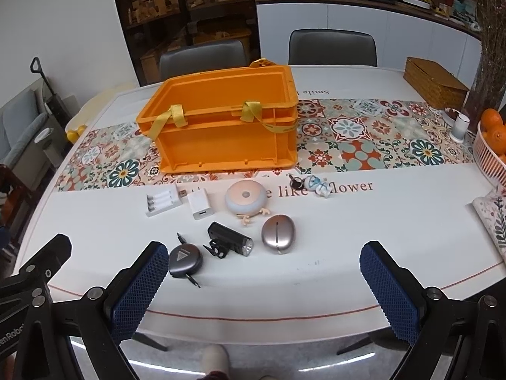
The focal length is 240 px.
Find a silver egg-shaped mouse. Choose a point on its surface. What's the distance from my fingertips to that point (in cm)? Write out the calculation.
Where the fingertips would meet: pixel (266, 241), depth ~ 12.9 cm
Silver egg-shaped mouse: pixel (278, 233), depth ~ 33.9 cm
Forward = object depth - fingertip depth = 33.9 - 12.9 = 21.0 cm
Right of the fingertips ~ 2.0 cm
Down from the fingertips ~ 4.7 cm
Straight-line distance = sqrt(forward**2 + right**2 + down**2) = sqrt(21.0**2 + 2.0**2 + 4.7**2) = 21.6 cm
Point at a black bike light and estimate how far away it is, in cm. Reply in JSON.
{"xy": [230, 238], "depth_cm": 33.8}
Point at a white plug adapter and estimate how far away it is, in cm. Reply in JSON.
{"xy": [200, 206], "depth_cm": 39.2}
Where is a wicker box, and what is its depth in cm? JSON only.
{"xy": [436, 86], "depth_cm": 56.2}
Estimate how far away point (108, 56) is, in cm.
141.2
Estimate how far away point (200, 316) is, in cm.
28.2
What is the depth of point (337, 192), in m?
0.416
